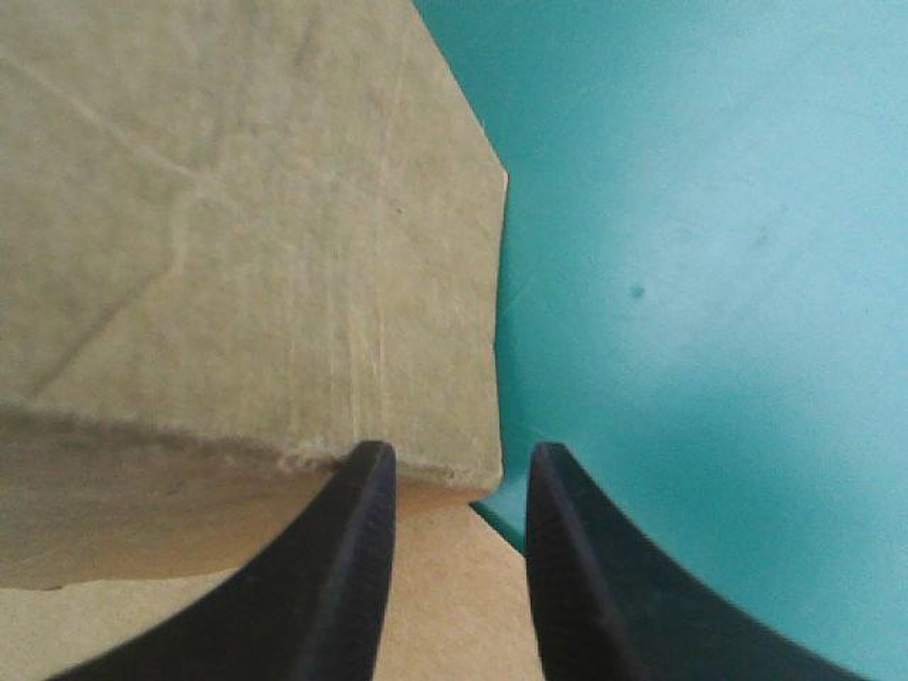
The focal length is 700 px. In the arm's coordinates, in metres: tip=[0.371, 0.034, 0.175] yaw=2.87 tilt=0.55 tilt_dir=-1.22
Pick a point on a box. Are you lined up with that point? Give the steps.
Box: at (214, 213)
Going straight down, the gripper lands at: (567, 434)
Gap right in the image ~ -0.026 m
Gap up in the image ~ 0.044 m
Image right, in the arm's axes = (cos(yaw), sin(yaw)) = (cos(2.87), sin(2.87)) = (-0.963, 0.268)
Image up, in the arm's axes = (-sin(yaw), cos(yaw)) = (-0.268, -0.963)
Move = gap right * image right + gap up * image up = -0.026 * (-0.963, 0.268) + 0.044 * (-0.268, -0.963) = (0.013, -0.049) m
New position = tip + move = (0.371, 0.034) + (0.013, -0.049) = (0.384, -0.015) m
Distance to move = sqrt(0.013**2 + (-0.049)**2) = 0.051 m
Lined up (within 0.02 m)? 0.051 >= 0.02, so no
